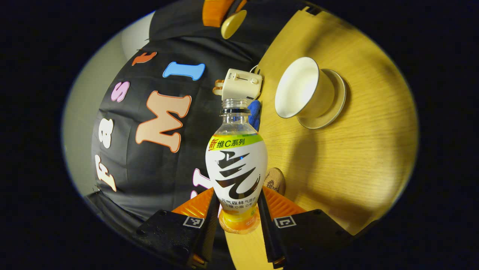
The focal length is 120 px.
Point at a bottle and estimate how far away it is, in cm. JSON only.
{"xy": [237, 154], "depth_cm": 8.7}
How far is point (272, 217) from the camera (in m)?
0.07
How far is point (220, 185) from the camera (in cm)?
9.4
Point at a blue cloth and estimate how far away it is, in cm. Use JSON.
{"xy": [255, 106], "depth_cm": 37.6}
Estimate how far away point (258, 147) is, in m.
0.09
